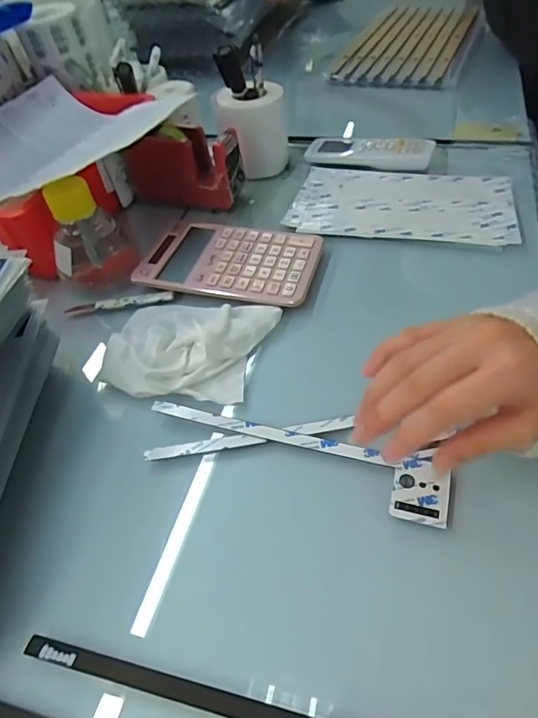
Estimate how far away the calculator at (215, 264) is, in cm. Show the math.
Opposite edges: (143, 258), (312, 280)
Physical span ≈ 17.6 cm
Span in pixels = √((312 − 143)² + (280 − 258)²) = 170 px
Focal length ≈ 470 px
Distance from the camera = focal length × physical span / span in pixels = 470 × 17.6 / 170 = 48.7 cm
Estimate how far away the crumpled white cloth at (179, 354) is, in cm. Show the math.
Opposite edges: (99, 378), (281, 310)
Physical span ≈ 16.9 cm
Span in pixels = √((281 − 99)² + (378 − 310)²) = 194 px
Distance from the camera = focal length × physical span / span in pixels = 470 × 16.9 / 194 = 40.9 cm
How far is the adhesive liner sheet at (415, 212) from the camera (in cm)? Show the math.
Opposite edges: (290, 204), (518, 218)
Physical span ≈ 26.1 cm
Span in pixels = √((518 − 290)² + (218 − 204)²) = 228 px
Distance from the camera = focal length × physical span / span in pixels = 470 × 26.1 / 228 = 53.8 cm
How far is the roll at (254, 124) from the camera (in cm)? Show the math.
Opposite edges: (265, 81), (264, 178)
Physical span ≈ 12.4 cm
Span in pixels = √((265 − 264)² + (178 − 81)²) = 97 px
Distance from the camera = focal length × physical span / span in pixels = 470 × 12.4 / 97 = 60.1 cm
